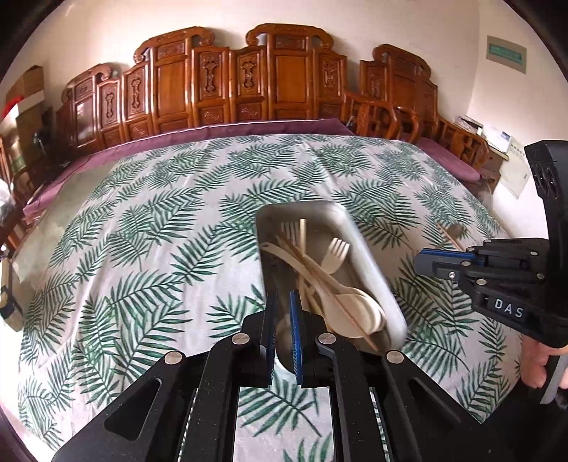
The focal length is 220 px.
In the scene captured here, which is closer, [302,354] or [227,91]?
[302,354]

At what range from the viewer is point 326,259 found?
0.914 feet

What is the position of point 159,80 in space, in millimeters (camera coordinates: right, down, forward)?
(-737, -960, 874)

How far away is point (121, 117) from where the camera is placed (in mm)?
925

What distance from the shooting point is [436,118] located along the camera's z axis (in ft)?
3.83

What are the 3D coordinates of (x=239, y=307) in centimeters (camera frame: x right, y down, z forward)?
(-5.0, 7.5, 23.8)

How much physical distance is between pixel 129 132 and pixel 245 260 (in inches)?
53.81

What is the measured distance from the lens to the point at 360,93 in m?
1.11

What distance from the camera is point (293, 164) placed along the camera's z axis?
19.10 inches

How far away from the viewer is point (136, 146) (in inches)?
36.44

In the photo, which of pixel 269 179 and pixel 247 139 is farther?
pixel 247 139

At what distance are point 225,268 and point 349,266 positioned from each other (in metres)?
0.16

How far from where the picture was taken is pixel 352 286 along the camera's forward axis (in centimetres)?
25.4

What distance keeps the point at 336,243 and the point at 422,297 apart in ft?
0.48

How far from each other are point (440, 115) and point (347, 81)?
0.93m

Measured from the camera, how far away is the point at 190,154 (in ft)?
1.73

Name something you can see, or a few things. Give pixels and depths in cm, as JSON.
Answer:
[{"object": "grey rectangular tray", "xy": [369, 256], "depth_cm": 23.5}]

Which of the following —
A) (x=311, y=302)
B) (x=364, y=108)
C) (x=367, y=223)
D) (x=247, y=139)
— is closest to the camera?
(x=311, y=302)
